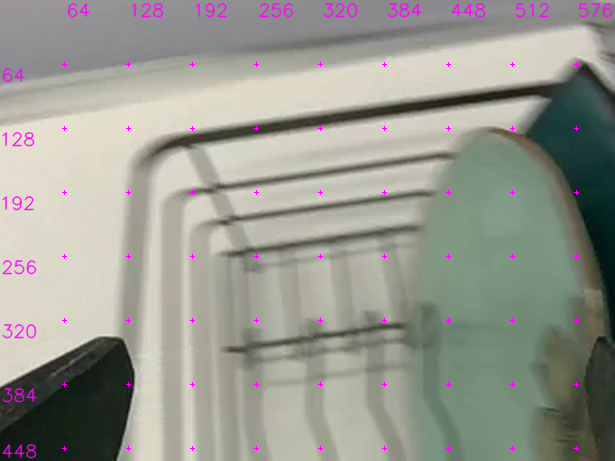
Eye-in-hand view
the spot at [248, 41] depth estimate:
59 cm
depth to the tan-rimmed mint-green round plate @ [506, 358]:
30 cm
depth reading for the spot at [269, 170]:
52 cm
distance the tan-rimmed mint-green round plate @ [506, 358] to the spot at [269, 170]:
26 cm
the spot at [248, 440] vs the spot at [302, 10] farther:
The spot at [302, 10]
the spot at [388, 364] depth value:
44 cm
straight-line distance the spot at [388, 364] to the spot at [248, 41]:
28 cm
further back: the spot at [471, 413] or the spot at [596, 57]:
The spot at [596, 57]
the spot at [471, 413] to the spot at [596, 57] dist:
32 cm
